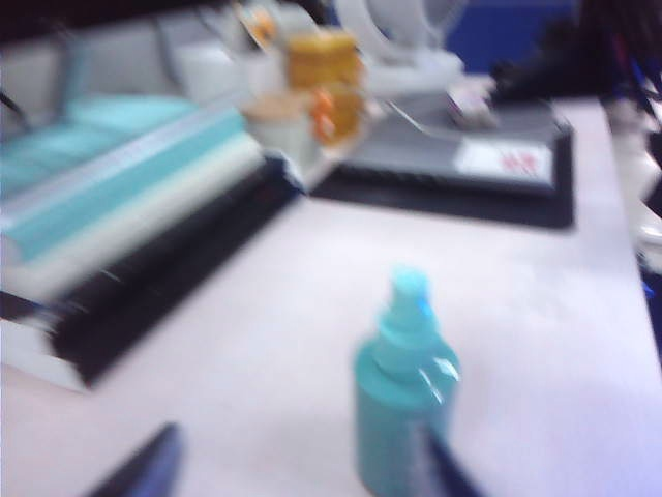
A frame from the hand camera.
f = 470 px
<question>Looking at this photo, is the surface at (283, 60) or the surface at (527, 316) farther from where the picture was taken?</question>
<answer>surface at (283, 60)</answer>
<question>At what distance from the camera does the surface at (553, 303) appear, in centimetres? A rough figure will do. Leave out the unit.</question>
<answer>34</answer>
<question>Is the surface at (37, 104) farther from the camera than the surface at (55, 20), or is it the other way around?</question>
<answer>surface at (37, 104)</answer>
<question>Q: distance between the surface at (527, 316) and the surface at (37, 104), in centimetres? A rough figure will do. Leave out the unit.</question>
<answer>46</answer>
